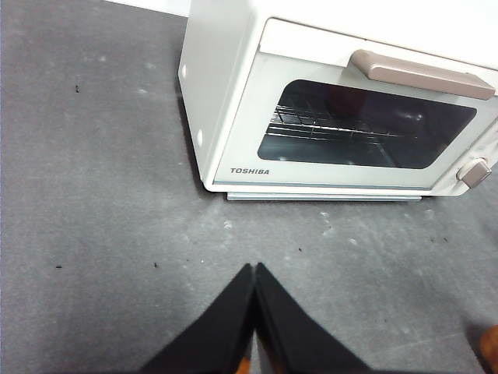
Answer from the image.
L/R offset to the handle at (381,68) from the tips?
Right by 9.0 cm.
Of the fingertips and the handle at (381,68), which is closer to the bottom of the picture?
The fingertips.
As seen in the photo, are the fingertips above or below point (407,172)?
Below.
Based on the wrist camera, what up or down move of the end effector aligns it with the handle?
Up by 6.2 cm.
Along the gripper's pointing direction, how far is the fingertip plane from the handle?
16.3 cm.
